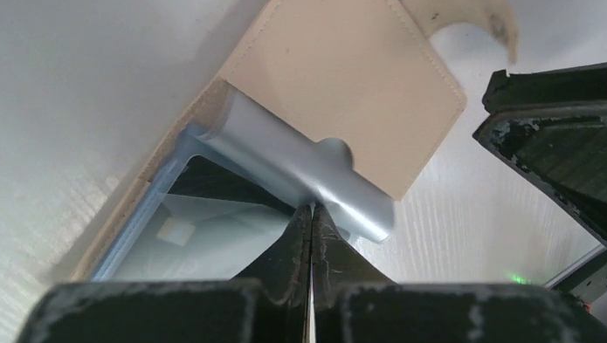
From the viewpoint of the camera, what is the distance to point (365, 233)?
164 millimetres

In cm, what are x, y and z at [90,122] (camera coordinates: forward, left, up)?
(11.4, 6.4, 1.5)

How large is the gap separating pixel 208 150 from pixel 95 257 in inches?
2.24

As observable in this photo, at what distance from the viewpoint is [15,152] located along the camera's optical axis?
0.360 feet

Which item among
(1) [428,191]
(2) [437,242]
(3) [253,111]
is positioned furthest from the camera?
(2) [437,242]

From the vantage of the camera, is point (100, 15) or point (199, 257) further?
point (199, 257)

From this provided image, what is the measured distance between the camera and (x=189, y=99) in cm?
12.3

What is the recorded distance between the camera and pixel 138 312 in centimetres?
3.3

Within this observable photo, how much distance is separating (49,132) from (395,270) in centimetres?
18.4

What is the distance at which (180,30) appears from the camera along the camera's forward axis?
112 mm

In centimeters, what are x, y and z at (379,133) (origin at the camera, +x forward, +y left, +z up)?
(16.4, -3.3, 1.7)

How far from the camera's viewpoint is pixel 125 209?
0.131 m

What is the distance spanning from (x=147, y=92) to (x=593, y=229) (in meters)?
0.144

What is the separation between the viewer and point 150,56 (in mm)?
112

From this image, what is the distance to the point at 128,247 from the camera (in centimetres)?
13.5

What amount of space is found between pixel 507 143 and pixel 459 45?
6.1 centimetres

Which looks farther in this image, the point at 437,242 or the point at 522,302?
the point at 437,242

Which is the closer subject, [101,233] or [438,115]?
[101,233]

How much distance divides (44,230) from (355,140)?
0.381 feet

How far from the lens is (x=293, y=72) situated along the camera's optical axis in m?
0.132

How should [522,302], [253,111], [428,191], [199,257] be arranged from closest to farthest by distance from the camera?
[522,302] → [253,111] → [199,257] → [428,191]

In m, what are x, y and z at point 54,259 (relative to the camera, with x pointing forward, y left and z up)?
(0.130, 0.085, -0.030)

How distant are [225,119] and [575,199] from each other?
0.114 meters
